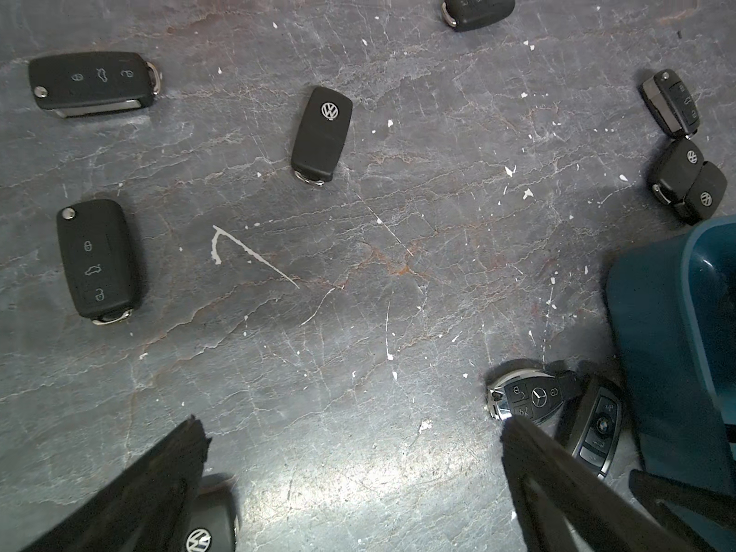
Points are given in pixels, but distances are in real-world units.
the spot at (488, 238)–the spot at (713, 62) distance - 371 mm
distance the spot at (305, 56) to the spot at (377, 390) - 244 mm
dist the spot at (184, 58) to the spot at (487, 48) - 257 mm
depth to the spot at (377, 390) - 218 mm
deeper object, the spot at (305, 56) vs the spot at (487, 48) - The spot at (487, 48)
